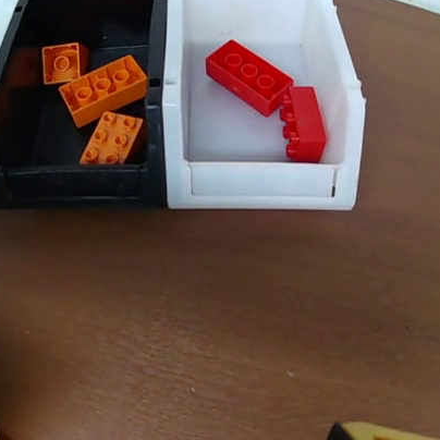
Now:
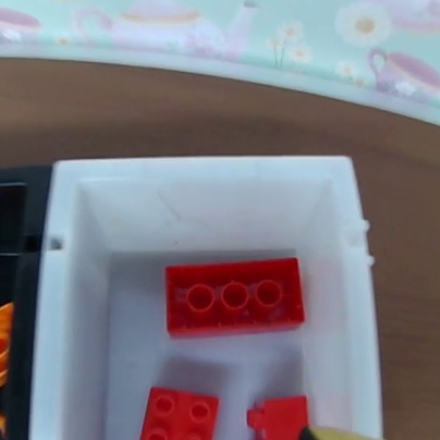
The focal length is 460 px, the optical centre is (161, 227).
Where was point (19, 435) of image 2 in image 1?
[157, 62]
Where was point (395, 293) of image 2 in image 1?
[369, 74]
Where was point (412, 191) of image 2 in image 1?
[376, 29]
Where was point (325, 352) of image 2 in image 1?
[322, 63]
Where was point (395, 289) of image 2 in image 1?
[369, 72]
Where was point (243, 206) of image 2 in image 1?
out of view
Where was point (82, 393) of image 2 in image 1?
[185, 71]
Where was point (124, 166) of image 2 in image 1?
out of view
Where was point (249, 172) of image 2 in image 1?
out of view
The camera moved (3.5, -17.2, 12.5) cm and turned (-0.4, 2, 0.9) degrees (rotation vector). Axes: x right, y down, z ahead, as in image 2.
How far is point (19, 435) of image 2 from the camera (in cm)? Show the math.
Match in image 1: (157, 62)
Lens distortion: too large to triangulate
Depth by eye ≈ 13.9 cm
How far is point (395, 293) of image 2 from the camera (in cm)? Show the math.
Match in image 1: (369, 74)
Lens distortion: too large to triangulate
Depth by eye ≈ 22.4 cm
